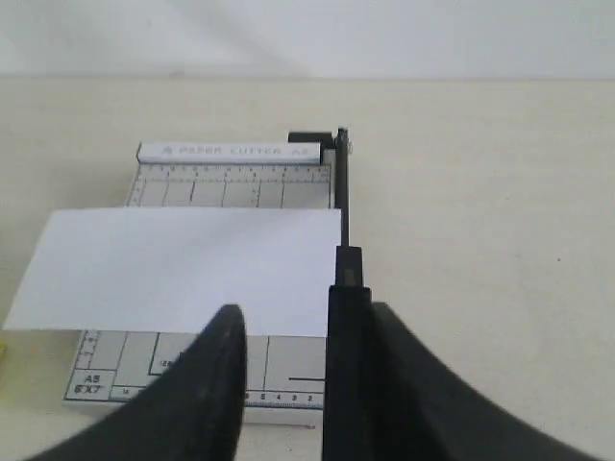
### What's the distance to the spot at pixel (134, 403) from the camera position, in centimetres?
About 7.4 cm

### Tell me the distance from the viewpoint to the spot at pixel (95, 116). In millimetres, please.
About 546 mm

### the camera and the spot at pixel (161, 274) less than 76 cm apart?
Yes

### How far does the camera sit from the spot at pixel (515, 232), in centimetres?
About 41.4 cm

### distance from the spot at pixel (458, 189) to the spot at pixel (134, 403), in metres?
About 0.413 m

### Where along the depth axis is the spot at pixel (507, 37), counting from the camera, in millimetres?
About 482 mm

